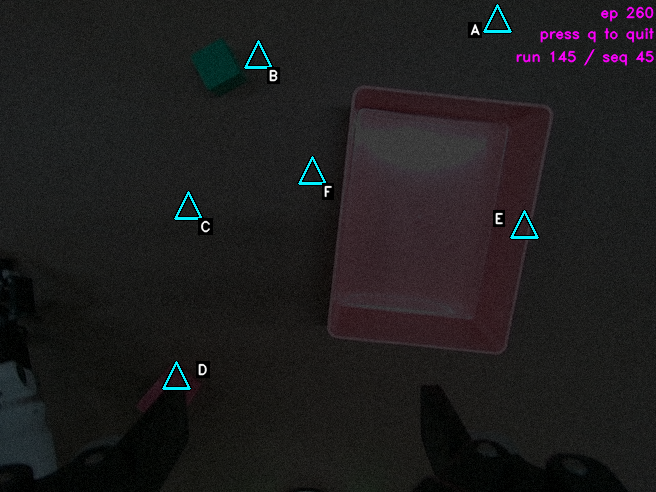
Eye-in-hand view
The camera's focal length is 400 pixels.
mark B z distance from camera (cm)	55.9
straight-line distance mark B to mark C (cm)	24.3
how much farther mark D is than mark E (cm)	13.1
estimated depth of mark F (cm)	58.9
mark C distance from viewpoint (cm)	60.4
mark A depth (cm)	54.0
